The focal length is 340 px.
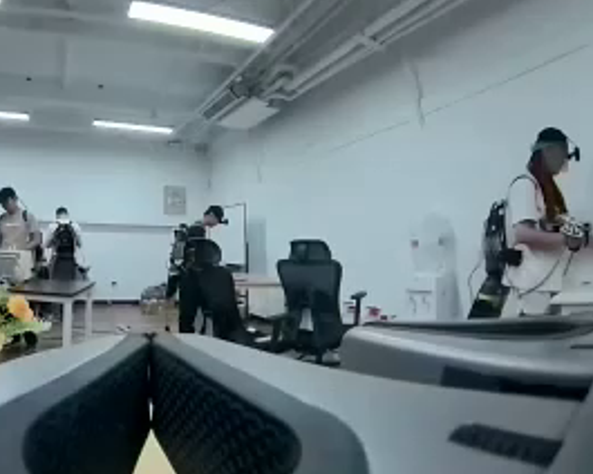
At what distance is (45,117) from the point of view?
4046 mm

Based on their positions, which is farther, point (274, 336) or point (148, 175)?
point (148, 175)

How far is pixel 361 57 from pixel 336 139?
1.007 metres

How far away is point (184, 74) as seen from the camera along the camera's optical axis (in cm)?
403.6

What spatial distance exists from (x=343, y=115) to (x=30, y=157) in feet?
15.675

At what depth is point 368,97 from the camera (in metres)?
3.464

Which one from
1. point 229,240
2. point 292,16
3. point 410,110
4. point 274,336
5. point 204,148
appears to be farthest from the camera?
point 204,148

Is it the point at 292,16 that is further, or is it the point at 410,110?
the point at 410,110

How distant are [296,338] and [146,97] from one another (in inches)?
153.95

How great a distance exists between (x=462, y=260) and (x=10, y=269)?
11.617 feet

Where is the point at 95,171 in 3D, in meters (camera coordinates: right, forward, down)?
(-3.292, 4.885, -1.058)

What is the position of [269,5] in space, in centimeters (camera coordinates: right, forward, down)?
(-11.3, 313.7, -239.1)

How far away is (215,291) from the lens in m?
2.071

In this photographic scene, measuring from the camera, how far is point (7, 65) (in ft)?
9.123

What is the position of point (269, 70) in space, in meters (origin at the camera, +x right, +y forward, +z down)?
(-0.213, 3.758, -1.931)

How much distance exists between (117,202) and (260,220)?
2.479 meters

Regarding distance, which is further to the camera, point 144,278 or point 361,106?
point 144,278

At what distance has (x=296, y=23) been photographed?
11.069 ft

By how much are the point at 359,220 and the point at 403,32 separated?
179.6cm

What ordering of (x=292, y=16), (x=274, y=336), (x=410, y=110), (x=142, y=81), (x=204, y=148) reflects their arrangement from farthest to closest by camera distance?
(x=204, y=148) → (x=142, y=81) → (x=410, y=110) → (x=292, y=16) → (x=274, y=336)

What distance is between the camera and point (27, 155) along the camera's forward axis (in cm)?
416.2

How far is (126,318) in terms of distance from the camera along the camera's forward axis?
4.475 m

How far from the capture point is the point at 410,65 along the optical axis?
3.060 metres
